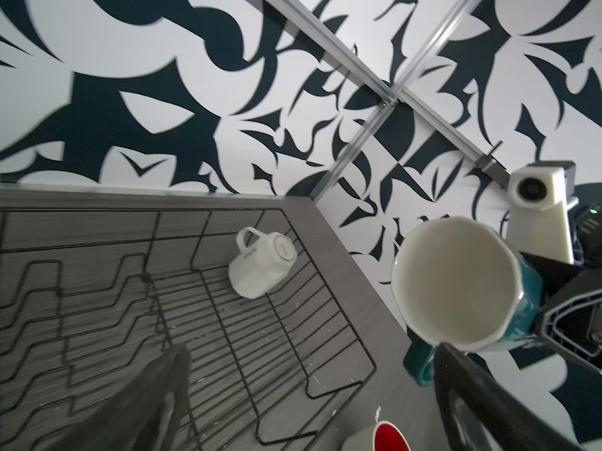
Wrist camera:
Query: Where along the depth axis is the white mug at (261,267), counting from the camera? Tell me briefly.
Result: The white mug at (261,267) sits about 16.5 in away.
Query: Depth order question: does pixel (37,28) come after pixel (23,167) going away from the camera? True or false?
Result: false
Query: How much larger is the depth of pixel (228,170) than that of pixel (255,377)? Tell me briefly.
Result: About 9.5 in.
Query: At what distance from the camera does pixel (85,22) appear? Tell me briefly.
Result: 12.8 in or so.
